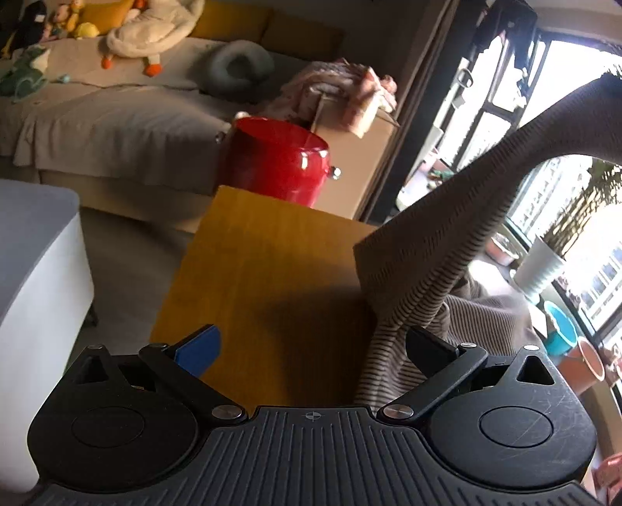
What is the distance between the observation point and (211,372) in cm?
18.6

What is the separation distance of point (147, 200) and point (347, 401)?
942mm

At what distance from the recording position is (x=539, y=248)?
1449mm

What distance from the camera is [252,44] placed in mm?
1024

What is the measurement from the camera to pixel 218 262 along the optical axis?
0.273 meters

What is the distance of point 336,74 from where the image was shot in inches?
28.57

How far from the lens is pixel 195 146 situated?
30.45 inches

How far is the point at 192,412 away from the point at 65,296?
21.80 inches

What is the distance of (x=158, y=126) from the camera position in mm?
742

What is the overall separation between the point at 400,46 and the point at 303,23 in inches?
23.76

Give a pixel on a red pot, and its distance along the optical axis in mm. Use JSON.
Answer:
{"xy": [278, 167], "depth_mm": 555}

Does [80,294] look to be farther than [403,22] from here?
No

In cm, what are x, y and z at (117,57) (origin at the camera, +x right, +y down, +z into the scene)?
(-99.1, -101.4, 95.6)

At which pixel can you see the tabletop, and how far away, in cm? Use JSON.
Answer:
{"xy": [272, 273], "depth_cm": 28.8}

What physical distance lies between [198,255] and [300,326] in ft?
0.394

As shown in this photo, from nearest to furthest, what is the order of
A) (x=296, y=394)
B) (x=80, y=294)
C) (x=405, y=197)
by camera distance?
1. (x=296, y=394)
2. (x=80, y=294)
3. (x=405, y=197)

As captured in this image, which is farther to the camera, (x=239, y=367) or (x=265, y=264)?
(x=265, y=264)

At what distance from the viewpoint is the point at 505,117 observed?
7.595ft

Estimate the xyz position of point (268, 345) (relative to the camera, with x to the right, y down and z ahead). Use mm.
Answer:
(-35, 70, 221)

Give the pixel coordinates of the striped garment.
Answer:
(439,273)
